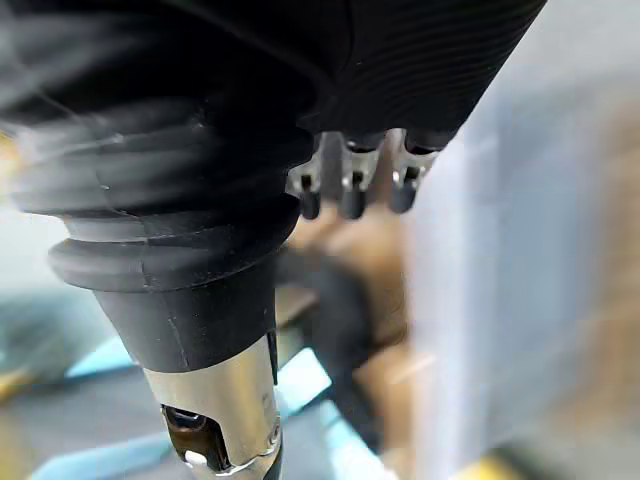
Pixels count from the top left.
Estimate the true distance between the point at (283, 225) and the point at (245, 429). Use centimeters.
About 6.0 centimeters
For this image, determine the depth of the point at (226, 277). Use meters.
About 0.065 meters
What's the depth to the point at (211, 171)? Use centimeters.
About 5.3 centimeters
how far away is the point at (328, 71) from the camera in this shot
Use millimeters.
About 62 millimeters
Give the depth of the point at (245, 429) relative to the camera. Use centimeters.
About 8.6 centimeters
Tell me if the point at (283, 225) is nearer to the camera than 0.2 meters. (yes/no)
Yes
